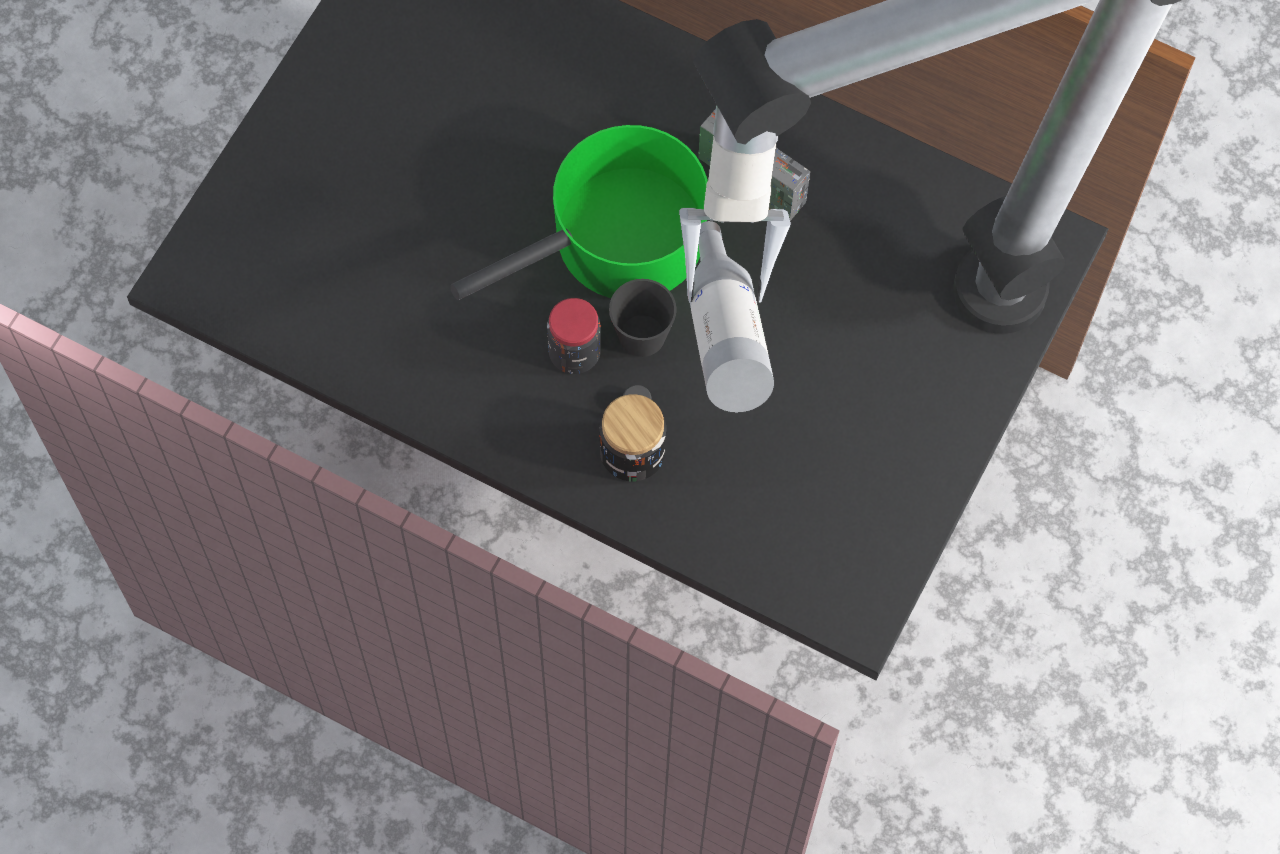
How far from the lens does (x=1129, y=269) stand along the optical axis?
4.541 metres

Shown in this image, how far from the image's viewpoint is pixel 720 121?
304.9cm

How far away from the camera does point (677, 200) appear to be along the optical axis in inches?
144.91

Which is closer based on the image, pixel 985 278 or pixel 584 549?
pixel 985 278

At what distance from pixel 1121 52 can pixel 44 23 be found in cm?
227.3

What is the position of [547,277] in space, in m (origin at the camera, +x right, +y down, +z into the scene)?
(-0.121, -0.196, 3.643)

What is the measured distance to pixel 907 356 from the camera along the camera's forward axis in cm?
360.5

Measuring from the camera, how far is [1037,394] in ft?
14.627

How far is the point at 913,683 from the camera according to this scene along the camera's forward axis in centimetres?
428.0

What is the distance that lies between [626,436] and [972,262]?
52.9 cm

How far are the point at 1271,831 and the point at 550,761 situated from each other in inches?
45.96

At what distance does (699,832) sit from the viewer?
369.8 centimetres

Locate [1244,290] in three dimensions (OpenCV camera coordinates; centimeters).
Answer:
(98.3, -22.2, 452.8)

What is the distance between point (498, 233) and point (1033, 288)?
27.68 inches

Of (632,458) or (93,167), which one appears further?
(93,167)

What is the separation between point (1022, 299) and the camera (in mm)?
3598

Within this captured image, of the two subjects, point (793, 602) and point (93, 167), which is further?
point (93, 167)
